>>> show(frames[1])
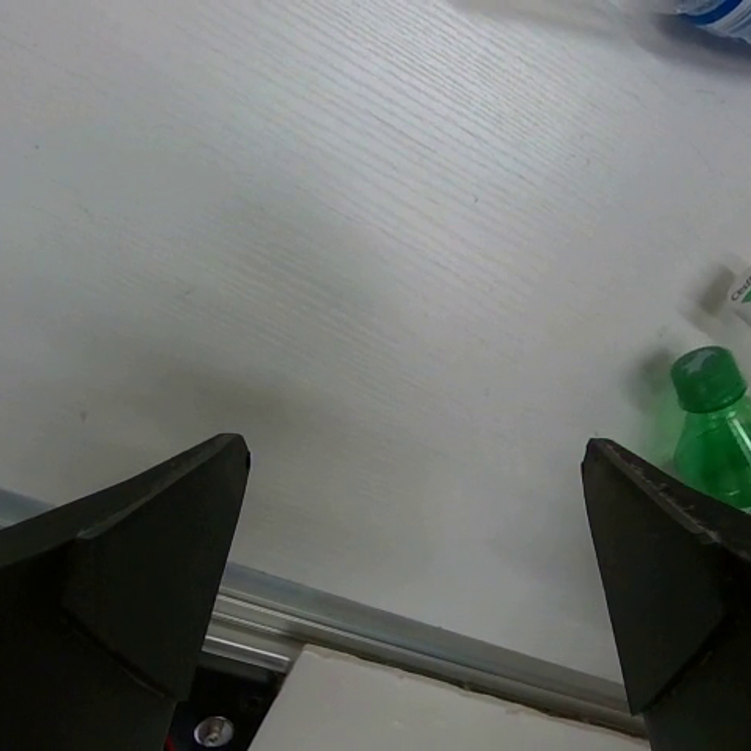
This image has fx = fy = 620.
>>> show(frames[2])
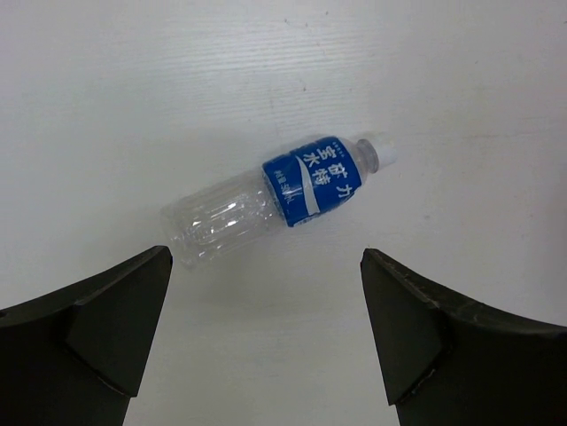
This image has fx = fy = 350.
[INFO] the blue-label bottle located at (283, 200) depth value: 275 mm
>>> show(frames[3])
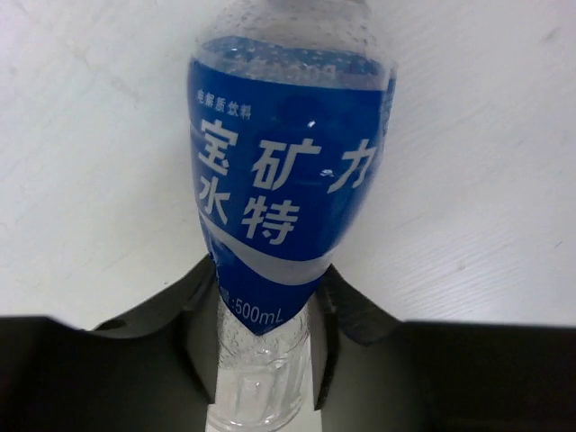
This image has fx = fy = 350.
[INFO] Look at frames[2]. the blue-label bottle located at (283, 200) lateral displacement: 10 mm right
